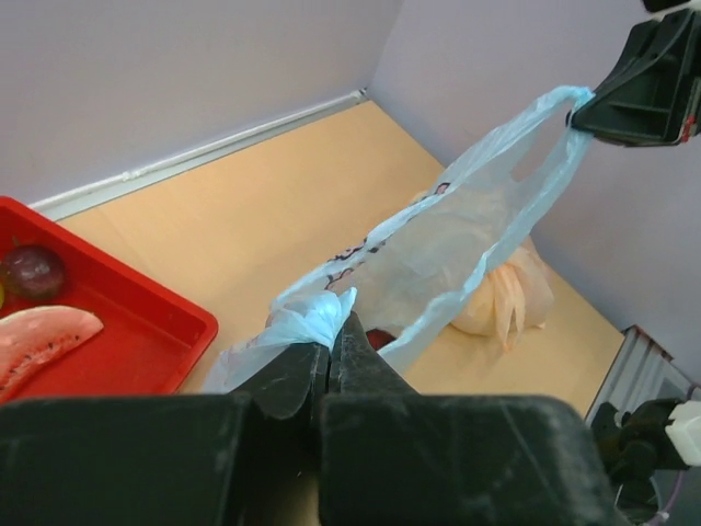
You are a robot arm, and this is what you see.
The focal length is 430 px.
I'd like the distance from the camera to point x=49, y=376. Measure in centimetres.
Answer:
Approx. 45.6 cm.
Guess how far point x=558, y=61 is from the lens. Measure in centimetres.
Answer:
Approx. 68.8 cm.
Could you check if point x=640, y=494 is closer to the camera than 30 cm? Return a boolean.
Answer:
False
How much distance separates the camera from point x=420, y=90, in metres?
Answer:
Approx. 0.873 m.
